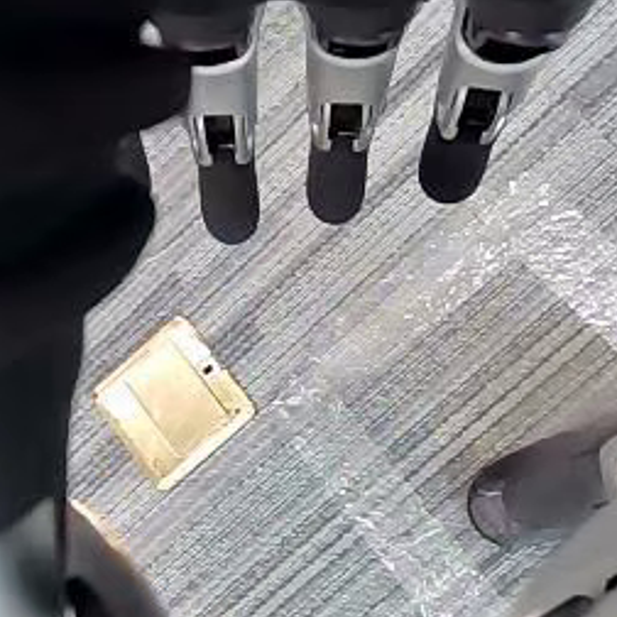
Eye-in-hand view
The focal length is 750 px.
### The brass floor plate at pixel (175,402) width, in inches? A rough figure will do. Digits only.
4

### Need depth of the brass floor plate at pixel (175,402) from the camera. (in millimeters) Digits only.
611

